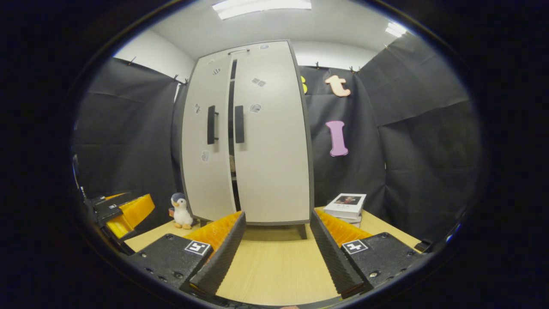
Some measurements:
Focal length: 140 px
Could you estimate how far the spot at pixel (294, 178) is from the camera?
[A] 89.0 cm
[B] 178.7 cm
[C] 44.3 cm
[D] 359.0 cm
[C]
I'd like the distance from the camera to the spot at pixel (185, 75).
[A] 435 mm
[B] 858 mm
[B]
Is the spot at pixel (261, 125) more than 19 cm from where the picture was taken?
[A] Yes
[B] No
[A]
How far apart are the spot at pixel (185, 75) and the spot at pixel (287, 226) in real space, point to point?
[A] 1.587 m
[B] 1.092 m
[A]
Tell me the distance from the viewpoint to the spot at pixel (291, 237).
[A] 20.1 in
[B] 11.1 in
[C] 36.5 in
[A]
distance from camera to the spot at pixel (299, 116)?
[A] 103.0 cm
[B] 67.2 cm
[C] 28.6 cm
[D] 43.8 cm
[D]
